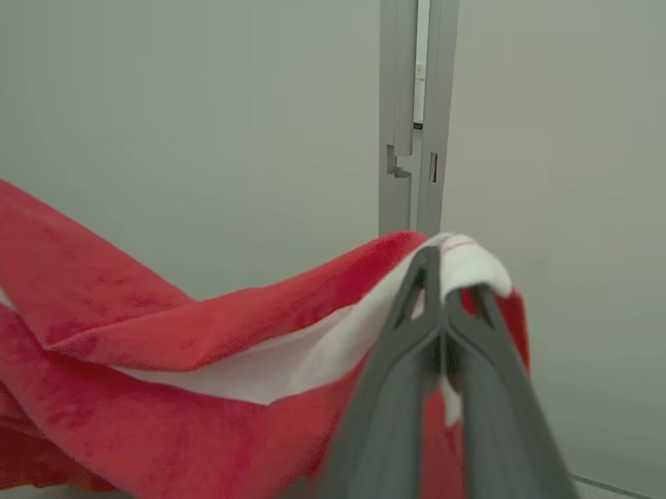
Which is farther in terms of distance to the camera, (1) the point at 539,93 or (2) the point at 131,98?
(2) the point at 131,98

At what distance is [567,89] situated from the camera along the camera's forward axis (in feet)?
1.354

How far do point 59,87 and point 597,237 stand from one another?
770 millimetres

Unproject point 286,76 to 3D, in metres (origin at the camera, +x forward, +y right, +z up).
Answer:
(0.556, -0.054, 0.205)

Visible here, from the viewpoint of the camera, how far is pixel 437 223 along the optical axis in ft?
1.773

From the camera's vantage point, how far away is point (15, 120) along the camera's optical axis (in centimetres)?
82.0

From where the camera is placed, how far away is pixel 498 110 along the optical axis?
0.453m

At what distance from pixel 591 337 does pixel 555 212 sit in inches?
6.41

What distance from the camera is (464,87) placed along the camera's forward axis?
462 mm

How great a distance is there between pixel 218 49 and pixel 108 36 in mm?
179

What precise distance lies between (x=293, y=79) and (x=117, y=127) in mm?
309

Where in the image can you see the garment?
(91, 300)

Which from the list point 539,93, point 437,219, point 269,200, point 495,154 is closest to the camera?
point 539,93

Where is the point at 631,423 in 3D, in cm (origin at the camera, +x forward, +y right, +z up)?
(52.4, 36.7, -21.9)

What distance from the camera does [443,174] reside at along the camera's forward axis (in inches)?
20.18

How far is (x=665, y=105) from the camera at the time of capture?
37.6 centimetres

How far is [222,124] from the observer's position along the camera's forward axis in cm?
62.9

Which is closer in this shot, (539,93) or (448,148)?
(539,93)
